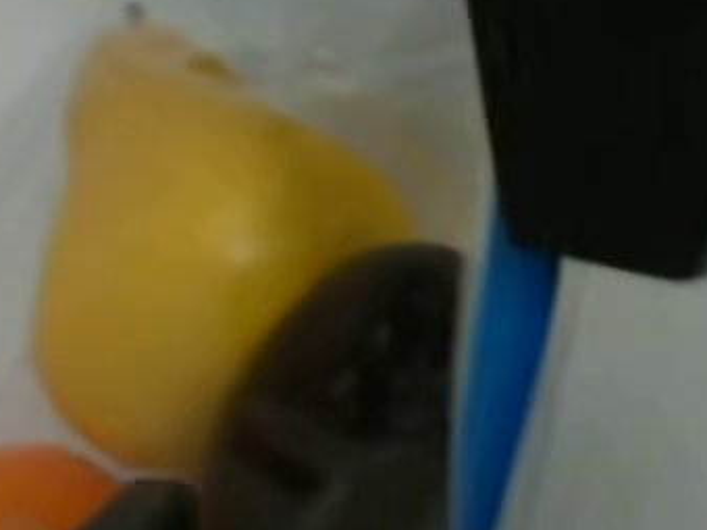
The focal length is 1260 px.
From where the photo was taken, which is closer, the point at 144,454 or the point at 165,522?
the point at 165,522

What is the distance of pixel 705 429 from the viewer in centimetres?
22.5

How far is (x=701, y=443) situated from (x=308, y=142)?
3.56 inches

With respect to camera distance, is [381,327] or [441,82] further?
[441,82]

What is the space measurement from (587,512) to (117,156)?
4.21 inches

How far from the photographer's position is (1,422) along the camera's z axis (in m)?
0.340

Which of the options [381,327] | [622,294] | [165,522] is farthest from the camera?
[622,294]

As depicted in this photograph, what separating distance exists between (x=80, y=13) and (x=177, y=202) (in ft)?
0.503

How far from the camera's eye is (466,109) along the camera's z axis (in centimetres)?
27.1

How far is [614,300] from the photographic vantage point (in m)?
0.242

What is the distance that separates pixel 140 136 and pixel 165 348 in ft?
0.128

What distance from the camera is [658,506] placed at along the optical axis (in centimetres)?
22.5

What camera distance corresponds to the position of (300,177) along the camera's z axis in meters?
0.224

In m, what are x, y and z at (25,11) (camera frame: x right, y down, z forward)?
(-0.091, -0.071, 0.367)

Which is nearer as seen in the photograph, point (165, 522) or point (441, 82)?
point (165, 522)

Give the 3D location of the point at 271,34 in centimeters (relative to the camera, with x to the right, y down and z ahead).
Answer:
(-2.0, -5.6, 30.9)

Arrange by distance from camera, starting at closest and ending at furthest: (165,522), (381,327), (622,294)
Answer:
(165,522) → (381,327) → (622,294)

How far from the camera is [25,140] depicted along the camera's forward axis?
356mm

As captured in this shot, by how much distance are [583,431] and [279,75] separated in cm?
11.9

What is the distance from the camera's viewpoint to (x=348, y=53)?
11.55 inches

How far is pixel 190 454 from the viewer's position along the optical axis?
0.221 metres

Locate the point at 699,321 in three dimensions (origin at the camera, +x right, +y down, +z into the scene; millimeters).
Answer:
(65, 11, 231)

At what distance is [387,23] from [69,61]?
0.105 metres
